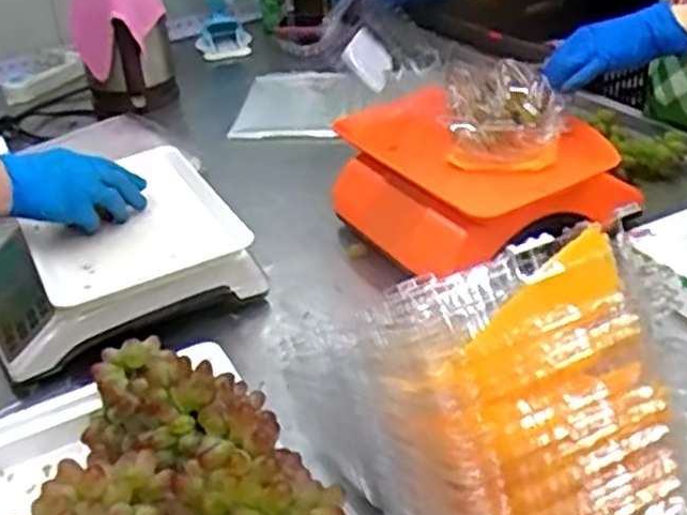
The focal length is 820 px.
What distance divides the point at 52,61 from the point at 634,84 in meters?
1.01

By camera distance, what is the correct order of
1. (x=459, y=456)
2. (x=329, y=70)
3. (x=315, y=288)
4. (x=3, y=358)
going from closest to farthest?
(x=459, y=456) < (x=3, y=358) < (x=315, y=288) < (x=329, y=70)

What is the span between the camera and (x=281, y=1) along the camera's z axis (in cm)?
157.8

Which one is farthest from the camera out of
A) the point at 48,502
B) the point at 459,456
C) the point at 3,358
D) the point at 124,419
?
the point at 3,358

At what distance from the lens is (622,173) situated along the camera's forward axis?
1.06m

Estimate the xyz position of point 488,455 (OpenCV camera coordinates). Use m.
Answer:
(0.080, 0.109, 0.455)

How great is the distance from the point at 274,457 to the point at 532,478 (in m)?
0.19

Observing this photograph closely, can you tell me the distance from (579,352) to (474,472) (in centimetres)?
9.1

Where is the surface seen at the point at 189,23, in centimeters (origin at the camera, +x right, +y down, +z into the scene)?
(-29.7, -45.4, 156.7)

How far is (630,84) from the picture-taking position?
55.99 inches

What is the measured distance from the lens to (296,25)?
5.215ft

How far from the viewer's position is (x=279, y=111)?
4.711 ft

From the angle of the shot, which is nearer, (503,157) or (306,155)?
(503,157)

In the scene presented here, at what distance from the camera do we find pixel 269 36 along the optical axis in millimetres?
1566

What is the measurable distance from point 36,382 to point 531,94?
58.3 centimetres

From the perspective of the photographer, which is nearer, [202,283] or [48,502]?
[48,502]

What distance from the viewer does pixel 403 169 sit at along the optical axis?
3.068 ft

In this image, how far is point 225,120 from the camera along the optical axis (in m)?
1.30

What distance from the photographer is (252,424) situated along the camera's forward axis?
1.922 feet

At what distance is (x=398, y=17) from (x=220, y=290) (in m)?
0.38

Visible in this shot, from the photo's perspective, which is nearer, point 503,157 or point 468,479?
point 468,479

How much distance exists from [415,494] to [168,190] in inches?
20.38

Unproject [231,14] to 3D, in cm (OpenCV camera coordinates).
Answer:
(-20.5, -44.5, 148.6)
